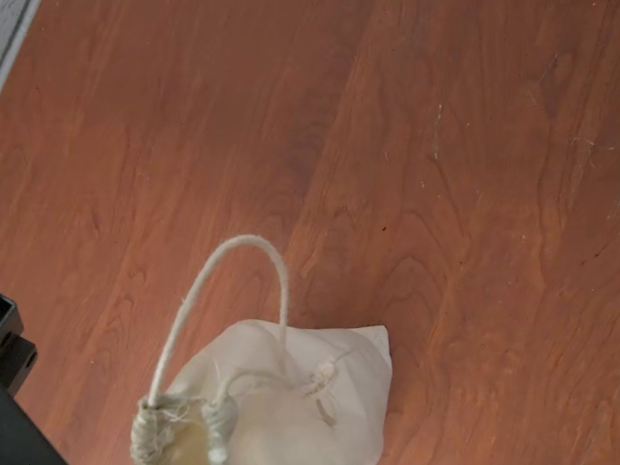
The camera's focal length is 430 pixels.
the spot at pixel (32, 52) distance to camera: 60.9 cm.
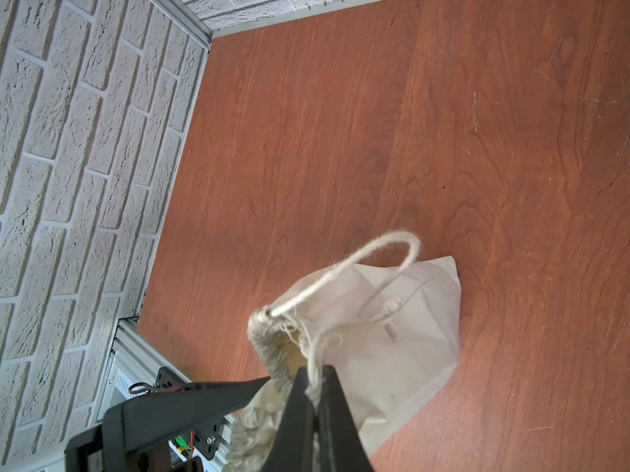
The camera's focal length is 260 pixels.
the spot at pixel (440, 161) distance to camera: 36.0 cm.
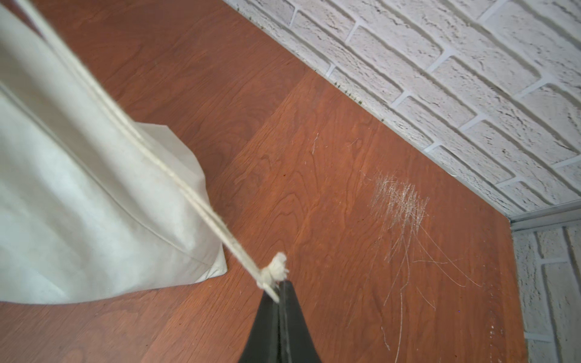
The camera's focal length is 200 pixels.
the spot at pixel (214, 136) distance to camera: 33.4 cm.
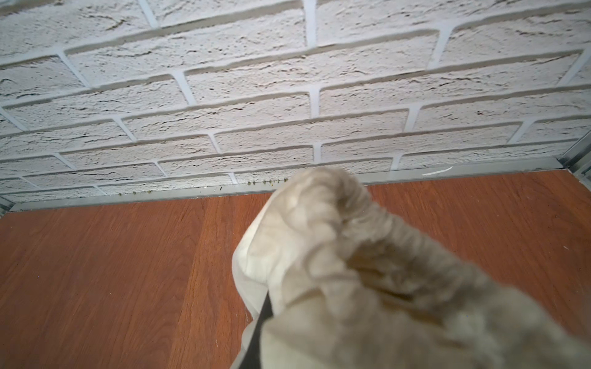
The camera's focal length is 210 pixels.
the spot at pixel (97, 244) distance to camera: 39.4 cm.
